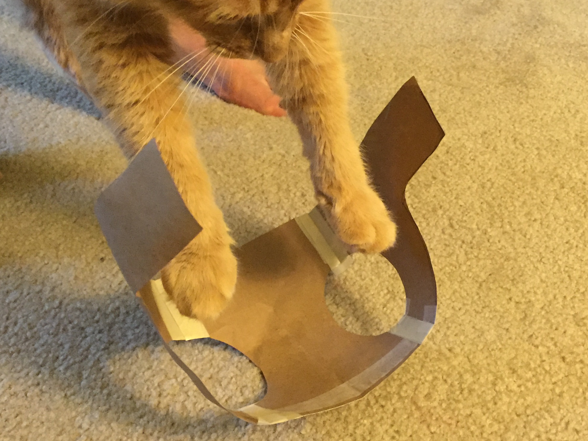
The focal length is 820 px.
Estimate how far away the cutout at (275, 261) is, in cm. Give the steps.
Edge pixels: (97, 219), (444, 132)
True size ≈ 22.4 cm
Size in the image = √((444 - 97)² + (219 - 132)²) = 358 px
Depth = focal length × true size / size in the image = 820 × 22.4 / 358 = 51.3 cm
